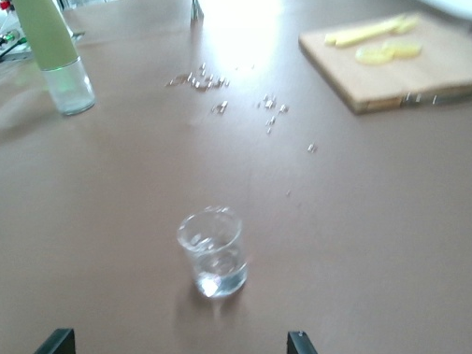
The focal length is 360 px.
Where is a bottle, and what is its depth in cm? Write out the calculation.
Location: (40, 18)
Edges: (31, 52), (69, 35)
Apparent size = √((69 - 31)² + (52 - 35)²) = 42 px
Real size ≈ 6.7 cm
Distance from the camera = focal length × real size / apparent size = 360 × 6.7 / 42 = 57.4 cm
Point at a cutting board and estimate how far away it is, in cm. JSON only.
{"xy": [455, 64], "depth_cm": 51.4}
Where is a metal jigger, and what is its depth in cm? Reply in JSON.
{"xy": [196, 9], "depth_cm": 109.5}
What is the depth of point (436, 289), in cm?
26.8
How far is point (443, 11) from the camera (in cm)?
75.4
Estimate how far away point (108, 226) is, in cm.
39.0
